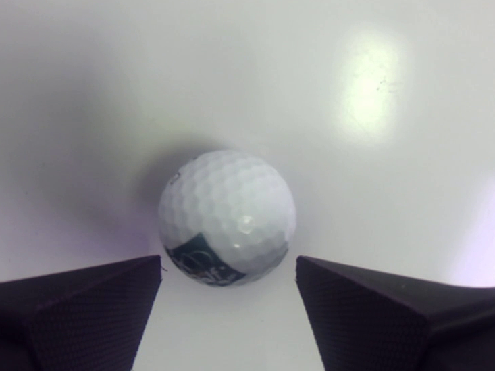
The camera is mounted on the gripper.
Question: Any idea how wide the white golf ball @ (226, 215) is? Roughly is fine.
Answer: 0.05 m

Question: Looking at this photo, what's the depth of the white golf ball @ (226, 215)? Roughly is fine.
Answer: 0.10 m

